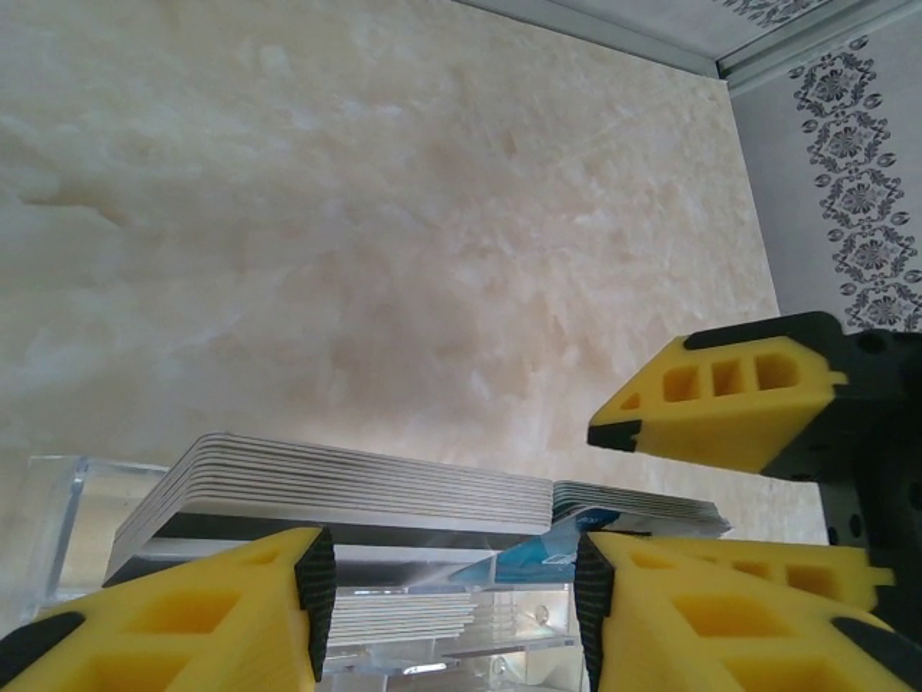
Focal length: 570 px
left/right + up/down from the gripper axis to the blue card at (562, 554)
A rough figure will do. right: 32 millimeters, then down: 58 millimeters
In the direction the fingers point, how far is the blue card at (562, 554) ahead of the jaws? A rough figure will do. ~57 millimeters
